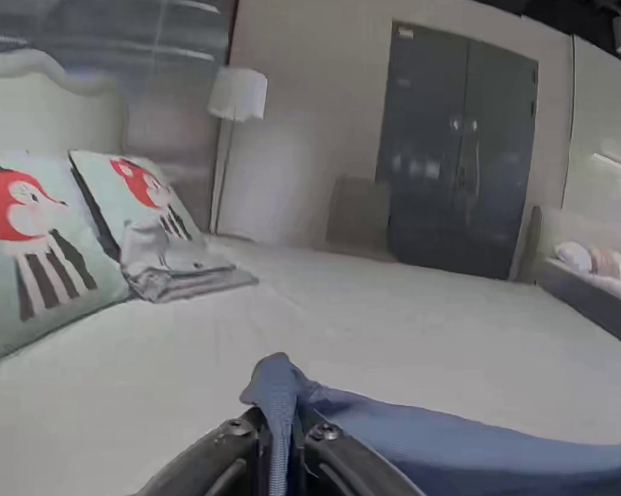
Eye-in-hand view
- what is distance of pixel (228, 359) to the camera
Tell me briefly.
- Somewhere near 1.7 ft.
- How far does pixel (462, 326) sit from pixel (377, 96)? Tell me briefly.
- Roughly 8.0 ft.
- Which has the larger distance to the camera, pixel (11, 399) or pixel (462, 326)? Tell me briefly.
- Looks like pixel (462, 326).
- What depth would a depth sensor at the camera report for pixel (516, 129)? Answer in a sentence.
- I'd say 8.7 ft.
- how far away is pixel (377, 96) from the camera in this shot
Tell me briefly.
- About 8.9 ft.
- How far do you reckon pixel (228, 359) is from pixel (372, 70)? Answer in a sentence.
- That's roughly 9.2 ft.
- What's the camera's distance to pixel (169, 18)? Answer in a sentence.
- It's 5.3 ft away.
